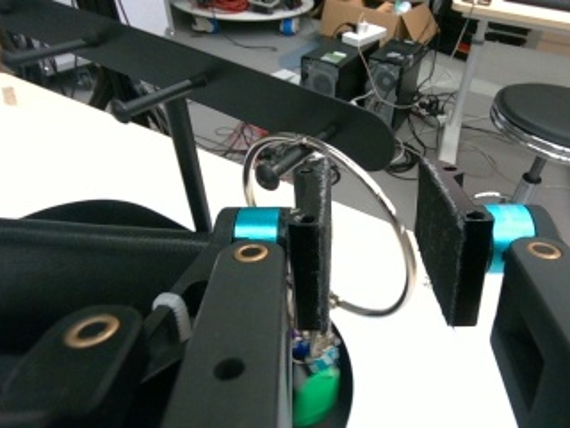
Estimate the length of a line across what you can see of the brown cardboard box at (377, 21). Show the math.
Physical span ~ 72.5 cm
Opposite edges: (321, 18), (437, 25)
Span in the image = sqrt((437 - 321)**2 + (25 - 18)**2) = 116 px
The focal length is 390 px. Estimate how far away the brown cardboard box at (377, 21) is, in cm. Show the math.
Depth = focal length * physical span / span in the image = 390 * 72.5 / 116 = 243.8 cm
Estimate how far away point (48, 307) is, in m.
0.233
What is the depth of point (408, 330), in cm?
29.0
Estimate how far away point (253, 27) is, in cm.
271.5
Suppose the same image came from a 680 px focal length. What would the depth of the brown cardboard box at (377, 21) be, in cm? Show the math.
Depth = focal length * physical span / span in the image = 680 * 72.5 / 116 = 425.0 cm
